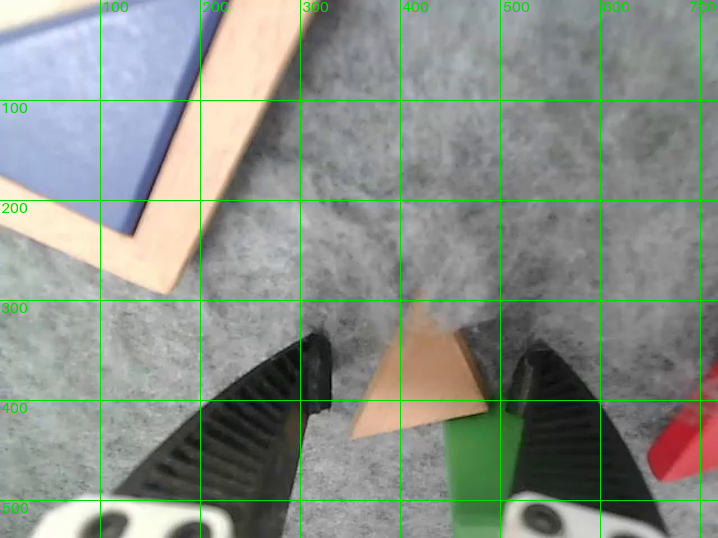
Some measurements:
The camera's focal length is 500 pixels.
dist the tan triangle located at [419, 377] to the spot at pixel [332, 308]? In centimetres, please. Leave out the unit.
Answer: 2.5
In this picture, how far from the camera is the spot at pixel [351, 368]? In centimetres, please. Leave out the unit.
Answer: 11.9
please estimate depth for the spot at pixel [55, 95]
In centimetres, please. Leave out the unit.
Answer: 7.9
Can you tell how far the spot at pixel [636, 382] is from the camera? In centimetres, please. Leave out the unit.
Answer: 11.9
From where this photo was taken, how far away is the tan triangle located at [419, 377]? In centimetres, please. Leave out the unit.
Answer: 11.4
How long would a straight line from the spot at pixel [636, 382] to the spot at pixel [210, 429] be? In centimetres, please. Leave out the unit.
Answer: 9.5
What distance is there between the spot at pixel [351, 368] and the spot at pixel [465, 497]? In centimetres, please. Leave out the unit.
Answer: 3.7
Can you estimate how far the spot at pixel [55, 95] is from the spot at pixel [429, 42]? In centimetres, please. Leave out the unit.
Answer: 5.9
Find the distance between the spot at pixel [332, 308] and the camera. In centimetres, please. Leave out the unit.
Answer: 11.0
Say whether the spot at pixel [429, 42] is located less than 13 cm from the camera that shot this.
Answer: Yep.
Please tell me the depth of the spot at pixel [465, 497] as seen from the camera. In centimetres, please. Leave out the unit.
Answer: 10.2
